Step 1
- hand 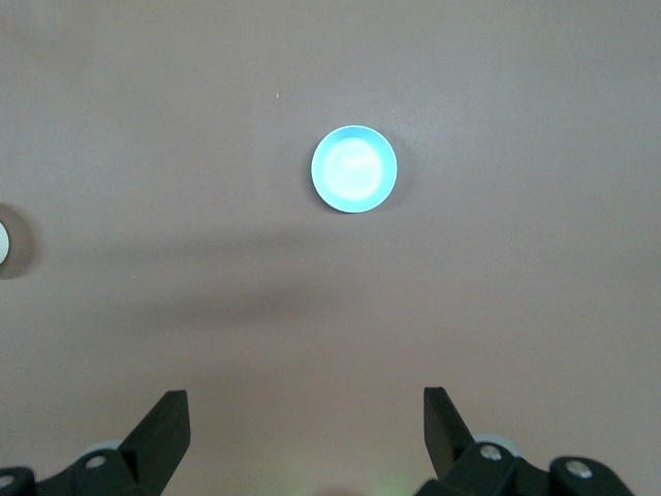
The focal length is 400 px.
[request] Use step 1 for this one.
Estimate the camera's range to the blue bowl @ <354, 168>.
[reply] 59 cm
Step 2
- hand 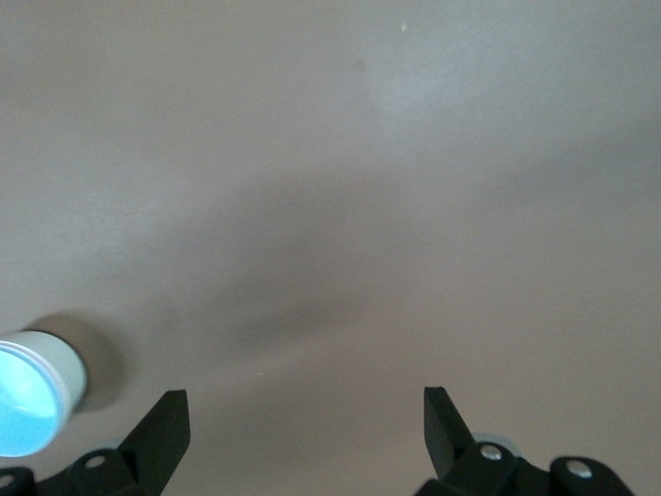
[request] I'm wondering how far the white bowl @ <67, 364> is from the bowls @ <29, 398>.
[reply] 5 cm
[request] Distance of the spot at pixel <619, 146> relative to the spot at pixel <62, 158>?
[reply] 50 cm
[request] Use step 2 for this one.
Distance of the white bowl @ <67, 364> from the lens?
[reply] 41 cm
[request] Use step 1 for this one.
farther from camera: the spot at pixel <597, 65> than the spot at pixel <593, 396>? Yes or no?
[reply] no
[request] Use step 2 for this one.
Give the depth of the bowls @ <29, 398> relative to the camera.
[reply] 40 cm
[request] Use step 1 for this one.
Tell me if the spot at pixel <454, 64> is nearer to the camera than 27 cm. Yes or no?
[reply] no
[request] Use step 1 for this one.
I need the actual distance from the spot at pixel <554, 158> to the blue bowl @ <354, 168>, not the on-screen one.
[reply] 30 cm
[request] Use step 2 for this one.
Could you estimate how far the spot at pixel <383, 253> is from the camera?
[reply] 38 cm
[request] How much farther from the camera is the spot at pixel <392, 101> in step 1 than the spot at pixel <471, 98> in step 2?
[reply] 24 cm
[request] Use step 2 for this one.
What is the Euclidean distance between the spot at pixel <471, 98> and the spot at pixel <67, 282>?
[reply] 43 cm
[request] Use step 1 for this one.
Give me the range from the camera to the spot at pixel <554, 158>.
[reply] 59 cm
